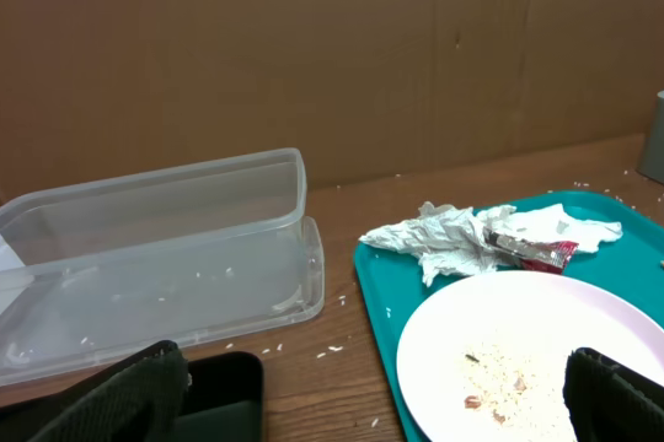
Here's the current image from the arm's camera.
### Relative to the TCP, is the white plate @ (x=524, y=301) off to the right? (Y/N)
Y

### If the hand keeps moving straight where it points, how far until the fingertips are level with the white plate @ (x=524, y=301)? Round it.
About 19 cm, forward only.

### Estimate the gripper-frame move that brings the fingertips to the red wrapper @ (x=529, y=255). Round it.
The hand-frame displacement from the fingertips to the red wrapper @ (x=529, y=255) is 13 cm to the right, 11 cm down and 23 cm forward.

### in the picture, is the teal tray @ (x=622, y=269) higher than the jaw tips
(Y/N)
Y.

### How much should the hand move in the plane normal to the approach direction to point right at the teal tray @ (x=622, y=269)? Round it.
The in-plane displacement from the gripper axis to the teal tray @ (x=622, y=269) amounts to 23 cm to the right and 13 cm down.

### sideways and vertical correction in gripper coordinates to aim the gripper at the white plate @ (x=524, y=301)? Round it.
You'd move 12 cm to the right and 13 cm down.

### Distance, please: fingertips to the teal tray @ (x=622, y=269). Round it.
35 cm in a straight line.

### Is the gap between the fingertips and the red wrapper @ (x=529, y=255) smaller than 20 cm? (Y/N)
N

